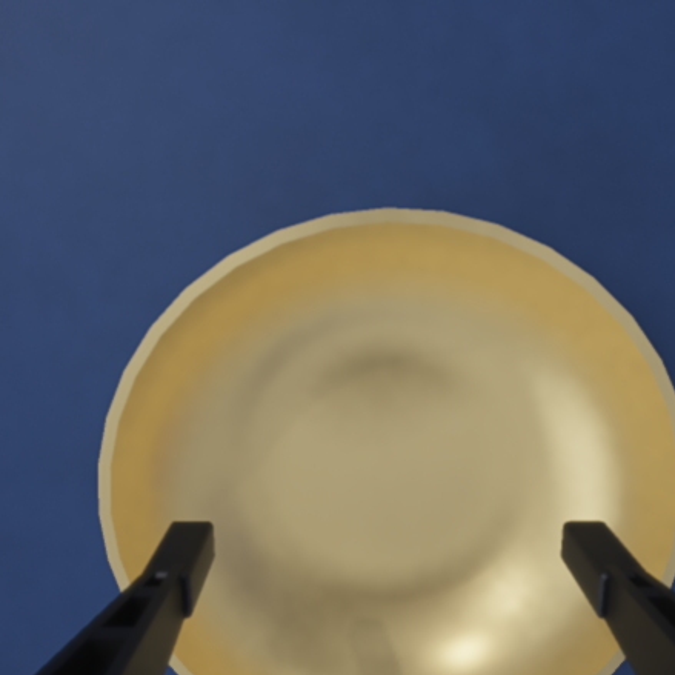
Range to the bowl @ (394, 474)? Roughly is fine. Tell me briefly. Answer: Measured from the camera, the bowl @ (394, 474) is 16 centimeters away.
How far is the bowl @ (394, 474) to the spot at pixel (388, 169)? Roughly is fine. Answer in a sentence. Answer: Taking depth into account, the bowl @ (394, 474) and the spot at pixel (388, 169) are 9 centimeters apart.
Depth of the spot at pixel (383, 225) from the viewer? Roughly is fine. Answer in a sentence. Answer: From the viewpoint of this photo, the spot at pixel (383, 225) is 12 centimeters away.
How far is the spot at pixel (462, 251) located from the spot at pixel (240, 46)? Roughly is fine. Answer in a sentence. Answer: The real-world distance between the spot at pixel (462, 251) and the spot at pixel (240, 46) is approximately 9 centimeters.
If I'm looking through this camera, how far away is the spot at pixel (240, 46)? Roughly is fine. Answer in a sentence. Answer: The spot at pixel (240, 46) lies at roughly 14 centimeters from the camera.
what is distance between the spot at pixel (611, 231) and the spot at pixel (660, 394)
Roughly is fine. Answer in a sentence. Answer: The real-world distance between the spot at pixel (611, 231) and the spot at pixel (660, 394) is approximately 5 centimeters.
distance camera the spot at pixel (660, 394)
Roughly is fine. Use a full sentence. Answer: The distance from the camera to the spot at pixel (660, 394) comes out to 12 centimeters.
what's the real distance the spot at pixel (383, 225) to the spot at pixel (82, 497)
Roughly is fine. Answer in a sentence. Answer: distance from the spot at pixel (383, 225) to the spot at pixel (82, 497) is roughly 14 centimeters
